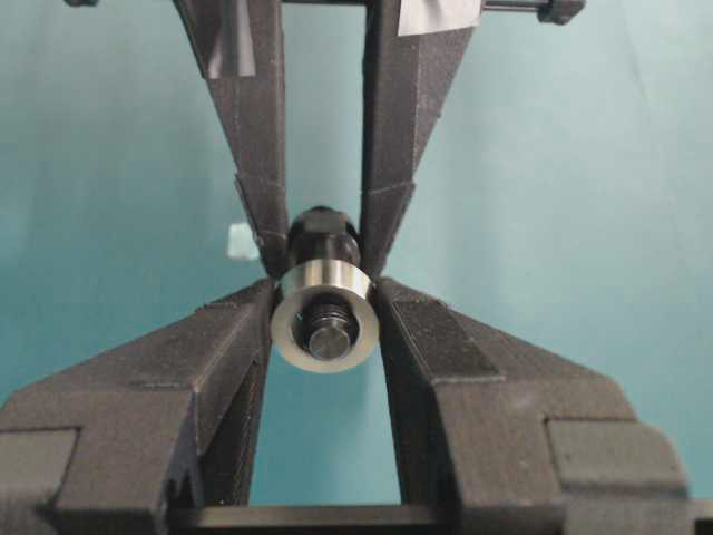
Prompt: Between point <369, 97> and point <97, 434>, what's closest to the camera?
Response: point <97, 434>

Prompt: i need the depth for point <333, 261>
In cm, please. Number only.
Response: 14.5

Prompt: camera to point <147, 183> distance pls
In cm, please. Number only.
Response: 25.7

Prompt: If I'm looking through this camera, how far away is point <322, 495> in cm? Number only.
Response: 22.6

Prompt: How far back from the lens is point <84, 443> in cm? Number only.
Response: 7.2

